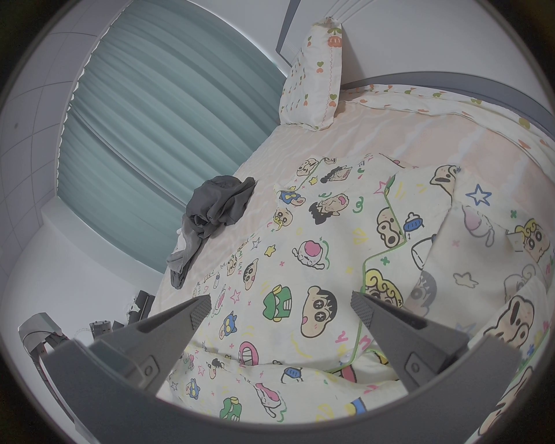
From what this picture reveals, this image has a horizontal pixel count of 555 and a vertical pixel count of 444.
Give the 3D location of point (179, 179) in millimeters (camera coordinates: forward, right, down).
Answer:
(1391, -1037, -457)

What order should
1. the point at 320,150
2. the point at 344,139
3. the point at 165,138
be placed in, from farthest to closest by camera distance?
the point at 165,138, the point at 320,150, the point at 344,139

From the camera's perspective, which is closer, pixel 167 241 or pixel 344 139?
pixel 344 139

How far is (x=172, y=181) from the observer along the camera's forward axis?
1389 millimetres

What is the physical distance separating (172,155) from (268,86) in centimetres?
113.1

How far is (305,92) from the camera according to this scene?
42.6 cm

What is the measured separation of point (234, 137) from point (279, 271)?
141.0 cm

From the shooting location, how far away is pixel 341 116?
1.236ft

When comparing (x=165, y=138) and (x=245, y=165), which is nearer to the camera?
(x=245, y=165)

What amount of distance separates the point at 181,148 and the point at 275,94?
103.0 cm

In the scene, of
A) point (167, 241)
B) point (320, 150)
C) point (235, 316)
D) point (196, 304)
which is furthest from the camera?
point (167, 241)

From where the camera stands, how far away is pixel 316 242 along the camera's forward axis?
0.187 meters

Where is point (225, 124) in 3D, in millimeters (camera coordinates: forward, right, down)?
(1170, -472, -891)

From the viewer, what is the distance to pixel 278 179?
41.0 centimetres

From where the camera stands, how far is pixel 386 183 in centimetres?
14.7

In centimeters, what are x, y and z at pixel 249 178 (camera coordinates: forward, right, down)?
(51.3, -9.6, -15.6)

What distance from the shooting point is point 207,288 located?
1.129 ft

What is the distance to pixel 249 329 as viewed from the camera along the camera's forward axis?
0.183 meters

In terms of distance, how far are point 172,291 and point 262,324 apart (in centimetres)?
70.2

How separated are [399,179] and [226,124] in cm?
146.7

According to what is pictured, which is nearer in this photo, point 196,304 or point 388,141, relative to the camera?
point 196,304

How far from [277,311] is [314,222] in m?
0.128

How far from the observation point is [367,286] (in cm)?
11.0
